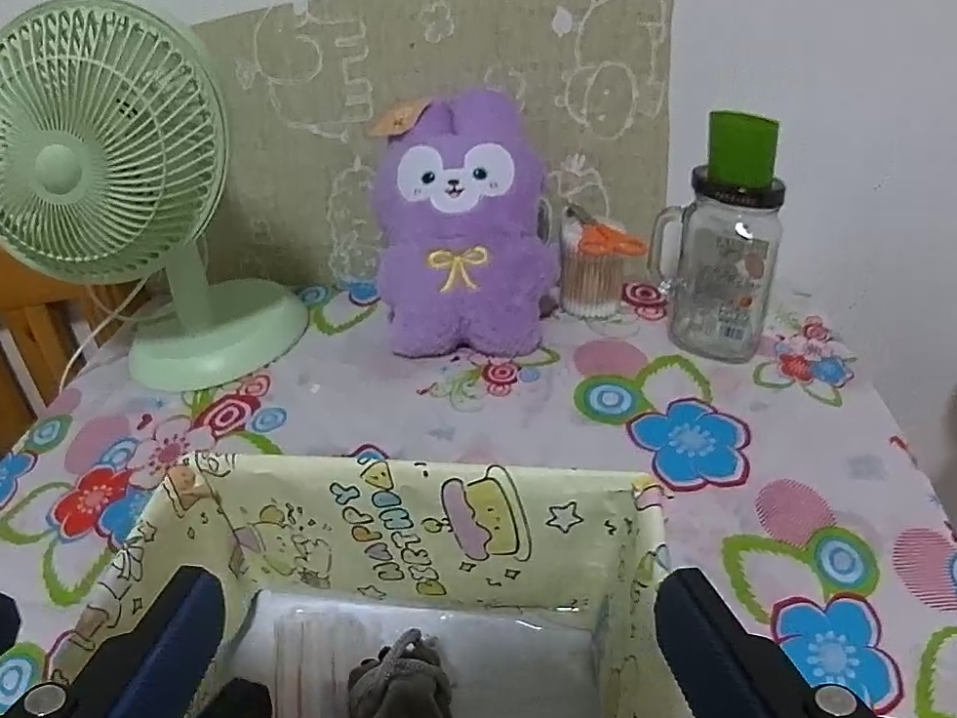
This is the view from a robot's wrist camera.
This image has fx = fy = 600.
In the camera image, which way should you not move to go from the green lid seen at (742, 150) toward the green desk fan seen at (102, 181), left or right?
right
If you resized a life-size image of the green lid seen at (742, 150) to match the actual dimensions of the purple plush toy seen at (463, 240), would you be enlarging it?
yes
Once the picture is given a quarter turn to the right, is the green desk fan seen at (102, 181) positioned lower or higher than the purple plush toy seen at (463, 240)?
higher
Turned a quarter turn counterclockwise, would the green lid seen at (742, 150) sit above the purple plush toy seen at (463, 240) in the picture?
yes
